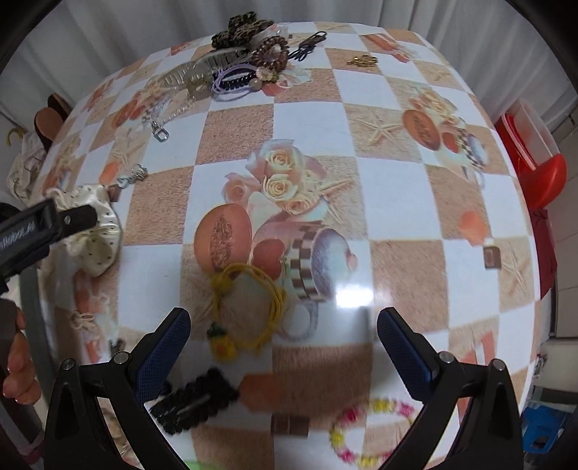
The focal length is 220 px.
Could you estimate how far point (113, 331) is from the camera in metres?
0.14

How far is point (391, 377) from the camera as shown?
117 millimetres

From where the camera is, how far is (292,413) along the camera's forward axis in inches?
4.61

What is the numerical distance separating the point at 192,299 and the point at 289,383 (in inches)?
3.35

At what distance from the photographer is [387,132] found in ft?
0.53

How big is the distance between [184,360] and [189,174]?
0.14 metres

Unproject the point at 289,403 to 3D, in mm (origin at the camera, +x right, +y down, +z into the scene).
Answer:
(4, 102, 119)

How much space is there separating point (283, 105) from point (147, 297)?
19.8 centimetres

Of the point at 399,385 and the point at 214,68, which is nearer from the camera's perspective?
the point at 399,385

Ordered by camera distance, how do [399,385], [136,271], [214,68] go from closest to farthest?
[399,385] → [136,271] → [214,68]

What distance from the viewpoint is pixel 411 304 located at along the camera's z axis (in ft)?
0.42

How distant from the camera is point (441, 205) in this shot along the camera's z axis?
0.465ft

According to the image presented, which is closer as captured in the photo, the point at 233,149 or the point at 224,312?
the point at 224,312

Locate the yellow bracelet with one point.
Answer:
[249,307]

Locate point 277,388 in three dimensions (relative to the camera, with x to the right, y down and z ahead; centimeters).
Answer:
(-0.3, 9.1, 12.2)

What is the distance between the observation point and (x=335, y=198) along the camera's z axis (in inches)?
5.85

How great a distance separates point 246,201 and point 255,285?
59 mm

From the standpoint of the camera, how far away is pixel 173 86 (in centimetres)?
19.9
